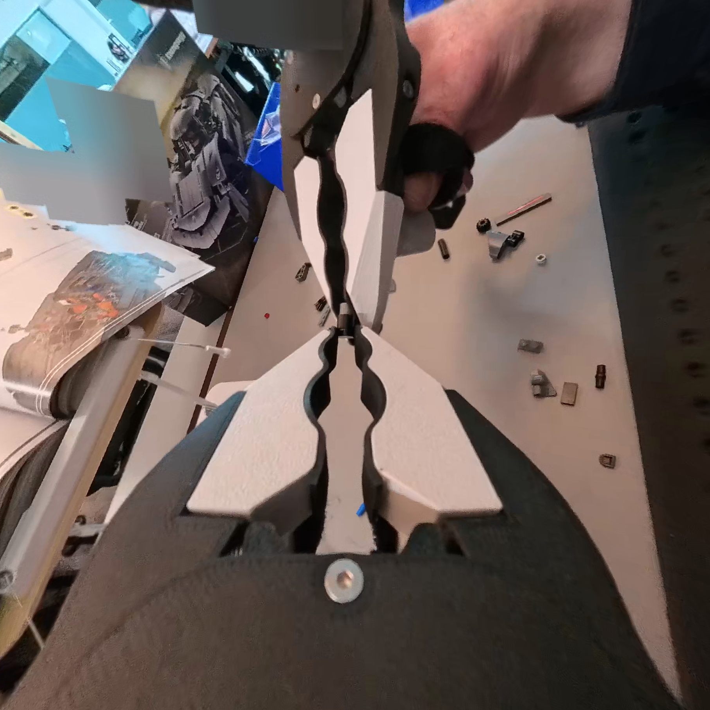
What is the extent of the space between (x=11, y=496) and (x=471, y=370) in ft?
1.17

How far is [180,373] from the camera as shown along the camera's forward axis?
22.02 inches

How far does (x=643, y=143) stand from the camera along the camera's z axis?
0.825 ft

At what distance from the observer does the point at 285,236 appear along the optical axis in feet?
1.79

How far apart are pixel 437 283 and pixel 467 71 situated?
0.20m

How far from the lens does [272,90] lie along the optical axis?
1.860 feet

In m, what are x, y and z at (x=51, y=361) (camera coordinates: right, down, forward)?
(-0.222, 0.006, 0.225)

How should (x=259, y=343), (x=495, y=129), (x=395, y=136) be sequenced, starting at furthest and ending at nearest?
(x=259, y=343)
(x=495, y=129)
(x=395, y=136)

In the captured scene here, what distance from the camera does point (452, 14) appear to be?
15.2 cm

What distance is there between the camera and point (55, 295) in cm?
25.7

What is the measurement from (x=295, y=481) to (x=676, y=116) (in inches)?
14.56

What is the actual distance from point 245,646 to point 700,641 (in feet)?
0.73

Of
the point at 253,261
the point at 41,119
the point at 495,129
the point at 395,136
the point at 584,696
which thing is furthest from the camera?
the point at 41,119

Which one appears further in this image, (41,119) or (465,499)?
(41,119)

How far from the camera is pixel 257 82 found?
2.71 meters

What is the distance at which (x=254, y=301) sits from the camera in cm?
51.8

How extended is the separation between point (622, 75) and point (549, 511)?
252mm

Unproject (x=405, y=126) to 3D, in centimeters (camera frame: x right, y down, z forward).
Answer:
(2.0, -9.0, 12.7)

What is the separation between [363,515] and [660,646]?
18.5cm

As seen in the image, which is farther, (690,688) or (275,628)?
(690,688)

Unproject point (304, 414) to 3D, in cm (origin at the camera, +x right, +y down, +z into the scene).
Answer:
(-1.4, 1.7, 8.5)

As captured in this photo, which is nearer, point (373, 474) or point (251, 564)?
point (251, 564)

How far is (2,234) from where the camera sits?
277mm
